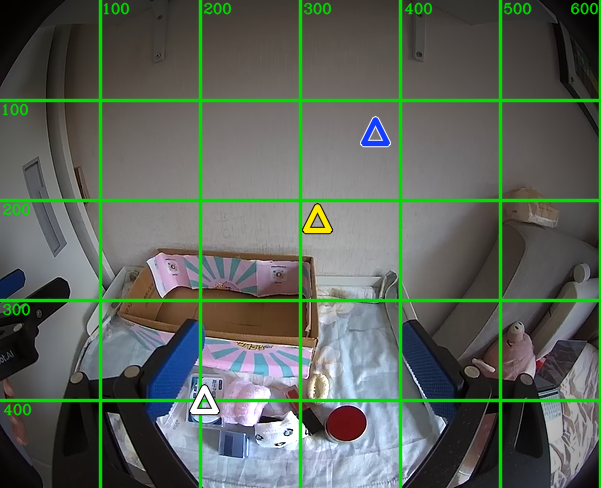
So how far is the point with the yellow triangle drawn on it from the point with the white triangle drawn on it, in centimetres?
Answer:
34.4
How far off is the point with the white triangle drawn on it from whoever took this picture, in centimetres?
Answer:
28.7
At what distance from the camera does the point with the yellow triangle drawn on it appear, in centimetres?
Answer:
35.9
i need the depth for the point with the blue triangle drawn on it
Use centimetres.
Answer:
27.9
